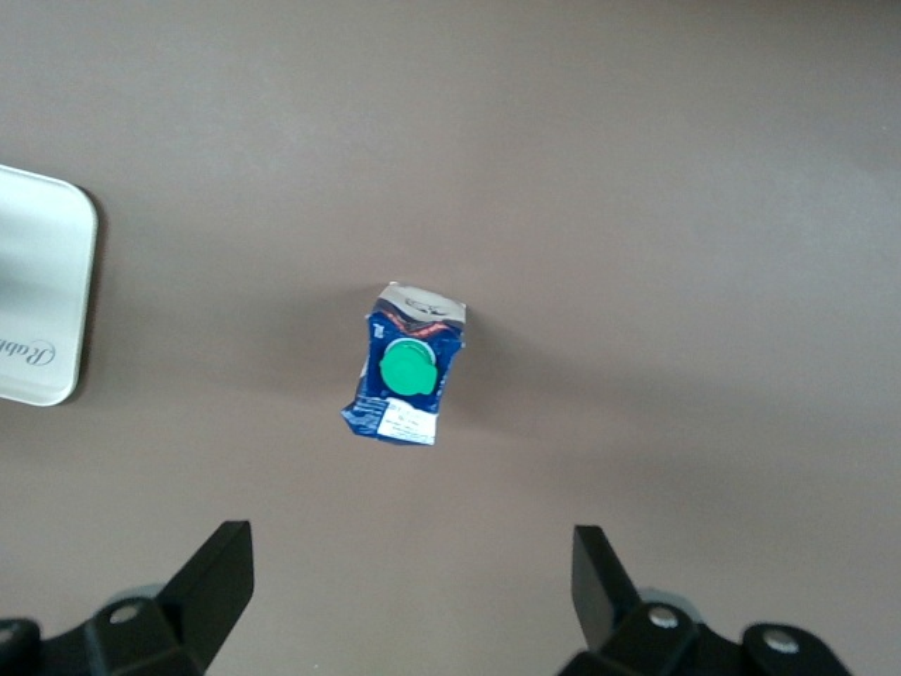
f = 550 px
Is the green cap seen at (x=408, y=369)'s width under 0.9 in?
No
